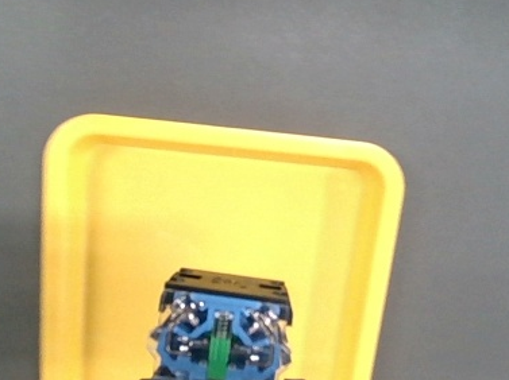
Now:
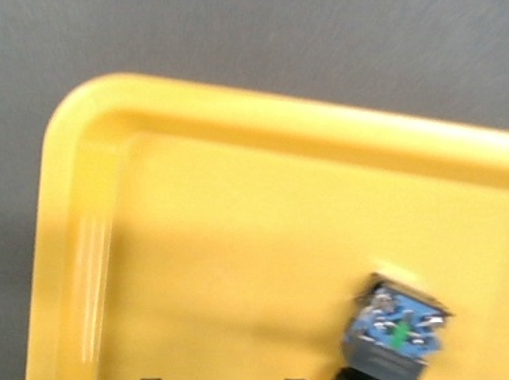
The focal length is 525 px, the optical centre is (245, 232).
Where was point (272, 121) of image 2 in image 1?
[184, 137]
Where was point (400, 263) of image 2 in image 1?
[267, 214]
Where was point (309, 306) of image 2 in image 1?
[216, 245]
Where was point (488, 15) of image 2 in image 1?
[305, 67]
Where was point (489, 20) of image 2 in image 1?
[306, 70]
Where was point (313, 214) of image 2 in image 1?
[214, 189]
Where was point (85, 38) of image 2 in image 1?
[60, 86]
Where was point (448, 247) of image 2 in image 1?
[294, 202]
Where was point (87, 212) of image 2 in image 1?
[73, 197]
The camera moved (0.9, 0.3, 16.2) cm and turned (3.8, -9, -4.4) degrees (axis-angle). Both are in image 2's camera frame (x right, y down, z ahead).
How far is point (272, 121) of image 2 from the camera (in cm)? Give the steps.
In image 1: (184, 137)
Lens distortion: small
Without the rotation = (184, 137) rotated by (-3.8, 9, 4.4) degrees = (273, 172)
Shift in y = 172 − 121 = 51 px
Pixels from centre = 172 − 232 = -60 px
Depth = (focal length × move down − pixels from centre × move ahead) ÷ shift = (525 × 0.3 − (-60) × 16.2) ÷ 51 = (157.5 − (-972)) ÷ 51 = 1129.5 ÷ 51 = 22.1 cm
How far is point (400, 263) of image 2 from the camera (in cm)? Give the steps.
In image 1: (267, 214)
Lens distortion: small
Without the rotation = (267, 214) rotated by (-3.8, 9, 4.4) degrees = (351, 254)
Shift in x = 351 − 400 = -49 px
Pixels from centre = 351 − 245 = 106 px
Depth = (focal length × move right − pixels from centre × move ahead) ÷ shift = (525 × 0.9 − 106 × 16.2) ÷ (-49) = (472.5 − 1717.2) ÷ (-49) = -1244.7 ÷ (-49) = 25.4 cm
